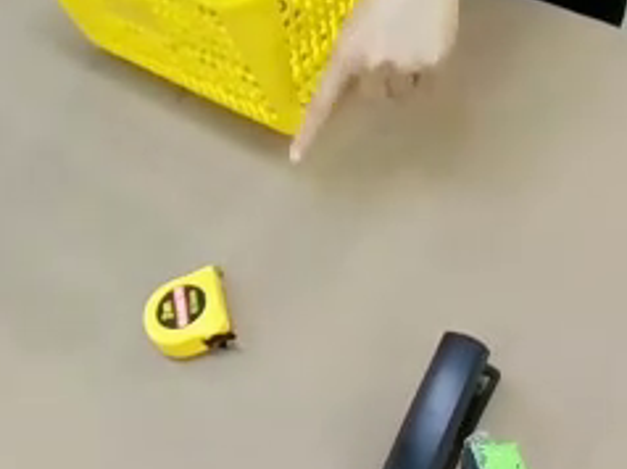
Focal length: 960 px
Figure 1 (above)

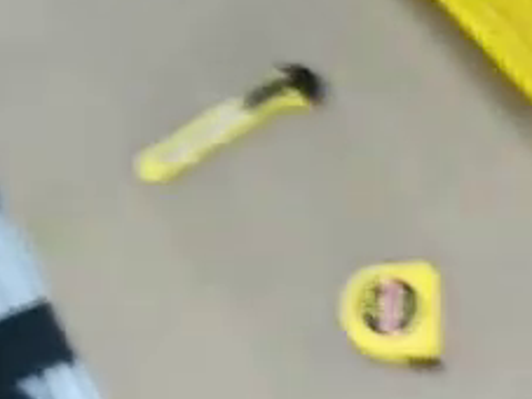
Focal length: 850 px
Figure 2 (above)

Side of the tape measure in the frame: right.
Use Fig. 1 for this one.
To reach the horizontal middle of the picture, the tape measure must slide right.
